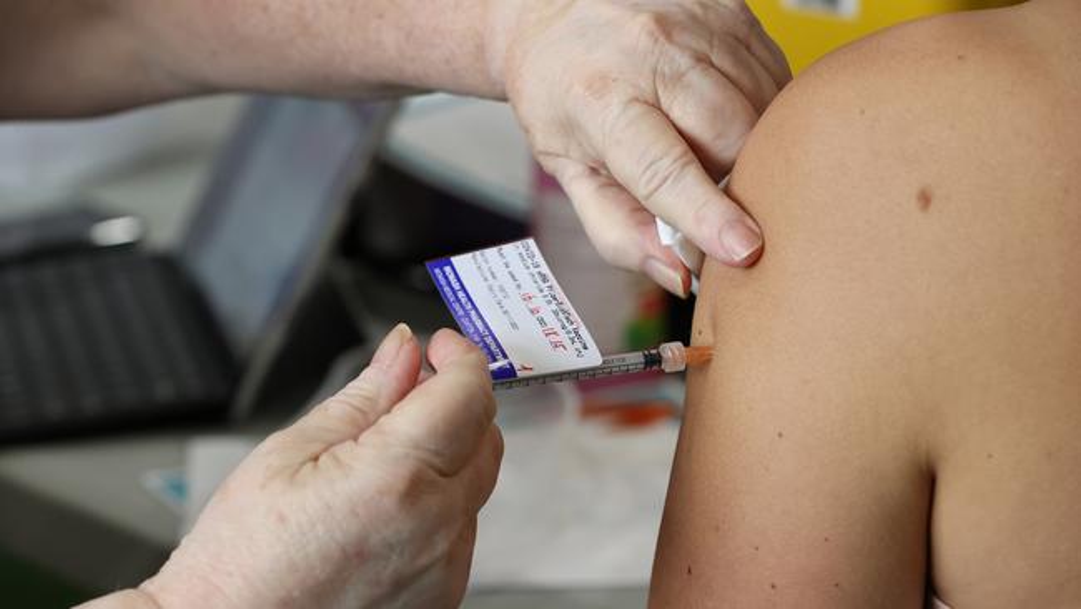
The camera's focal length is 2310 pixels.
<question>Measure longest side of the vaccine label seen at (x=514, y=310). (in mm) Number only.</question>
<answer>68</answer>
<question>What distance is the vaccine label seen at (x=514, y=310) from the camera at (mm)? Number only.</question>
<answer>851</answer>
